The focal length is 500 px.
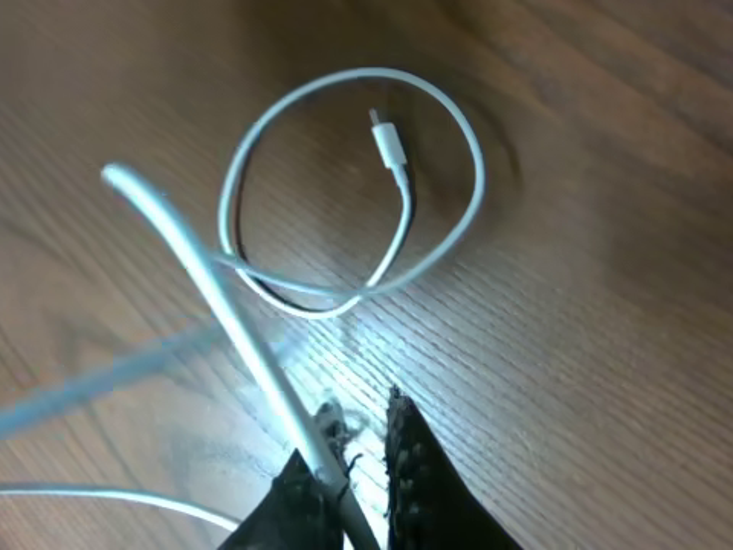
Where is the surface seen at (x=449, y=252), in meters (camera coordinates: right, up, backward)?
(0.032, 0.008, -0.191)

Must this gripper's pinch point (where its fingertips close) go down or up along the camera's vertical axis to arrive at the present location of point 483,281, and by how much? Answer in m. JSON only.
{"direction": "up", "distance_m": 0.032}

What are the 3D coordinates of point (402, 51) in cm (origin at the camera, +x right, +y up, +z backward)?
(1.4, 8.7, -19.3)

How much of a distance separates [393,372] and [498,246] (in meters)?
0.065

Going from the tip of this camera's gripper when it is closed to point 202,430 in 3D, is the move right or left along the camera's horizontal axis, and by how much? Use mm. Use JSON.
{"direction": "left", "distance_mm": 77}

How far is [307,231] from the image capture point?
212 mm

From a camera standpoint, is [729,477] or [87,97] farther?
[87,97]

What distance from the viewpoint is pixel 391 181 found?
19.8 centimetres

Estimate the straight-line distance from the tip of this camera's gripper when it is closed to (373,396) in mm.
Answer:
111

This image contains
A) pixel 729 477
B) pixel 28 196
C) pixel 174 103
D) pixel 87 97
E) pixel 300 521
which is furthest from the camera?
pixel 28 196

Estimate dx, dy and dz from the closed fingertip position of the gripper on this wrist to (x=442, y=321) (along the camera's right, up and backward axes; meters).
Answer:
(0.032, 0.016, -0.098)

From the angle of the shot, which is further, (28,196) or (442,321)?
(28,196)

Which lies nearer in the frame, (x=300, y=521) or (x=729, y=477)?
(x=300, y=521)

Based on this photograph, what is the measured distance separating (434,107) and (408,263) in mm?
61

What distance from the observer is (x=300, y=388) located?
217 mm

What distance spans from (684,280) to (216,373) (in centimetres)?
19.4

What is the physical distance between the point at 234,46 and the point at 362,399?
6.55 inches

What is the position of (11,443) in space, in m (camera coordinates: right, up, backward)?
(-0.216, -0.103, -0.294)

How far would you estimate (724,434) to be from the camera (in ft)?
0.530

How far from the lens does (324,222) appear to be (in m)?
0.209

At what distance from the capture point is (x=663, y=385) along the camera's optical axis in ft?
0.548

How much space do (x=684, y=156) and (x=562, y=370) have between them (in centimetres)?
8.1

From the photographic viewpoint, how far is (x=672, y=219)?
0.538 feet

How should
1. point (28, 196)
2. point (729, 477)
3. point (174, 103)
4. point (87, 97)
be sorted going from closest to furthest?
point (729, 477) → point (174, 103) → point (87, 97) → point (28, 196)

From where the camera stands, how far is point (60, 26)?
26.1 cm

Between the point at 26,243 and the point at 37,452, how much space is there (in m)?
0.123

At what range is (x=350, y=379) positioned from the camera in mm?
208
